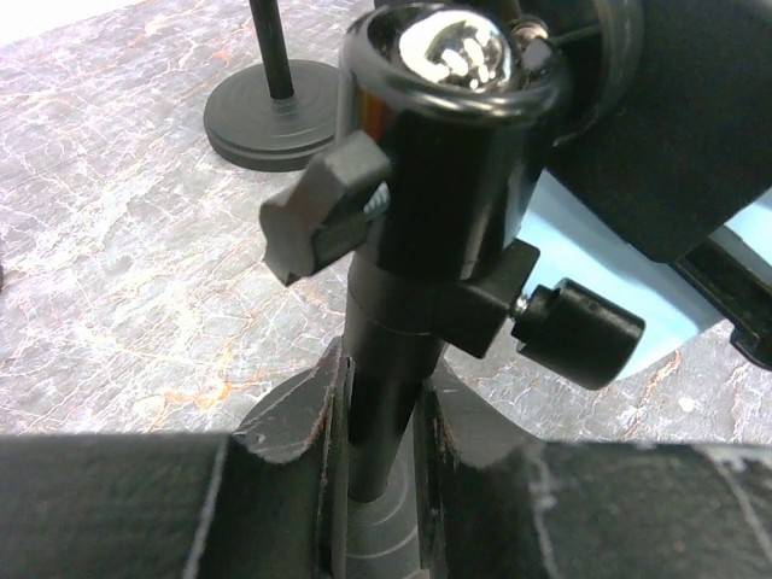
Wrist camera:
Q1. side-to-side offset of the stand near (269, 115) from fingertips
Report lengths in m. Round it.
A1. That's 0.08 m left.

Q2. how much further forward from the gripper tips to the stand near (269, 115)
Report lengths in m. Round it.
A2. 0.21 m forward.

